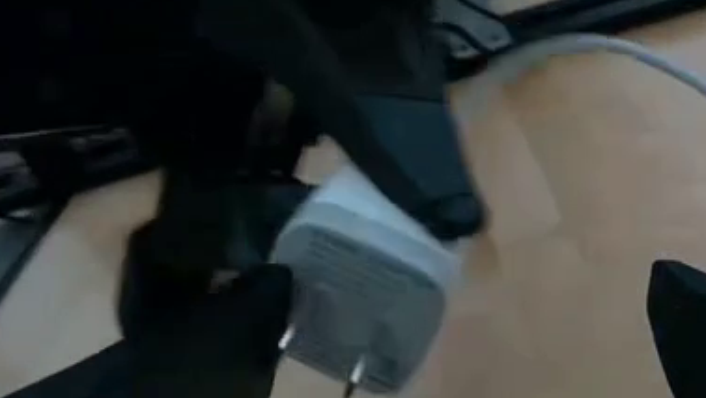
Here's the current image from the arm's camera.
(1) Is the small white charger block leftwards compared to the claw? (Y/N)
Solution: Y.
